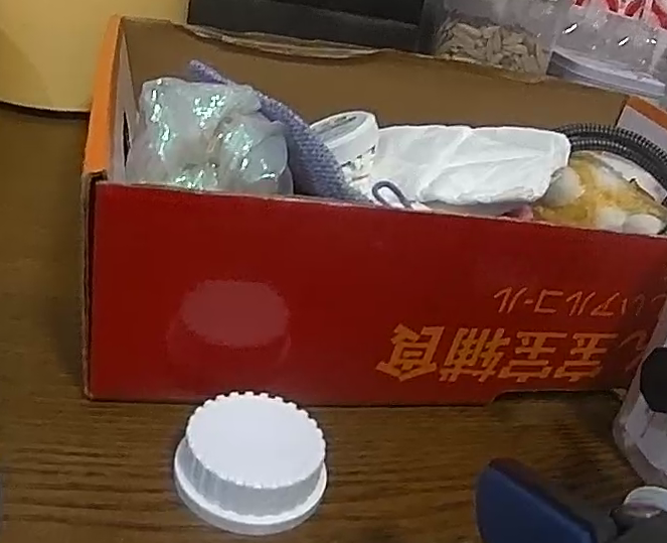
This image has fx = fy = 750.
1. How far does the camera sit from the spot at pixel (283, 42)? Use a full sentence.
From the lens, the spot at pixel (283, 42) is about 0.395 m away.
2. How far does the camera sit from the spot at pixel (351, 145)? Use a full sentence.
From the lens, the spot at pixel (351, 145) is about 0.291 m away.
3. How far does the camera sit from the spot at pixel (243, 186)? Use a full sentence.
From the lens, the spot at pixel (243, 186) is about 0.246 m away.
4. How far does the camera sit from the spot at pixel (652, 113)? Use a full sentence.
From the lens, the spot at pixel (652, 113) is about 0.437 m away.
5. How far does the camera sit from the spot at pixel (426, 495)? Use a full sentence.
From the lens, the spot at pixel (426, 495) is about 0.206 m away.
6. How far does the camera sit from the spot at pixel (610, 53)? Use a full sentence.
From the lens, the spot at pixel (610, 53) is about 0.687 m away.
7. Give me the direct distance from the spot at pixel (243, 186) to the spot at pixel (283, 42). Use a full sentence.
The estimated distance from the spot at pixel (283, 42) to the spot at pixel (243, 186) is 0.178 m.
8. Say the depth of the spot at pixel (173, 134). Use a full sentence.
The camera sees the spot at pixel (173, 134) at a depth of 0.238 m.
